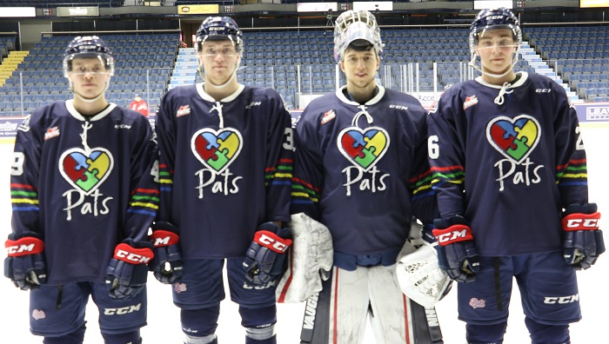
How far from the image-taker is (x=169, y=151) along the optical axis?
242cm

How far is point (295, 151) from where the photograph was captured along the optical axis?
8.13 feet

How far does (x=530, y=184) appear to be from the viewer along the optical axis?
2256 mm

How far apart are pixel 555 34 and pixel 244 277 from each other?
1888 centimetres

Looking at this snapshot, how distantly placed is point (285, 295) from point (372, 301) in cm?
34

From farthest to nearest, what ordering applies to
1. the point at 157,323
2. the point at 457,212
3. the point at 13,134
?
the point at 13,134 > the point at 157,323 > the point at 457,212

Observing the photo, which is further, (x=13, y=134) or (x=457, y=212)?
(x=13, y=134)

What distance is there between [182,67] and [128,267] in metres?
12.6

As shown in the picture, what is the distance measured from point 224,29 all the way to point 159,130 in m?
0.47

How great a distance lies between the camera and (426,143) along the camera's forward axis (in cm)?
241

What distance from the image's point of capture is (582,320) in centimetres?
331

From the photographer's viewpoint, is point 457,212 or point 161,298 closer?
point 457,212

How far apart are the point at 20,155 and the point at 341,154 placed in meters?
1.19

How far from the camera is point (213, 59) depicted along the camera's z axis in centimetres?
243

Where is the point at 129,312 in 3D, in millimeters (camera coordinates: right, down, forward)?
(-670, 537, 2391)

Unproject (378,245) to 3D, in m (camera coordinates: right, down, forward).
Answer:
(0.28, 0.28, 2.35)

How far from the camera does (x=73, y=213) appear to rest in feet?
7.64

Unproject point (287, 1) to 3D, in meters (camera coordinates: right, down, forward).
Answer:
(-0.55, -5.56, 20.32)

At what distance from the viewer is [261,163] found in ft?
7.95

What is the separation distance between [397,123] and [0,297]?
283 cm

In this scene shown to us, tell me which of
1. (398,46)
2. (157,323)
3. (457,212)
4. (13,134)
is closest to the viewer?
(457,212)

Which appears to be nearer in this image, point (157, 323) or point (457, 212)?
point (457, 212)

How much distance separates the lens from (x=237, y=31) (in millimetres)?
2511
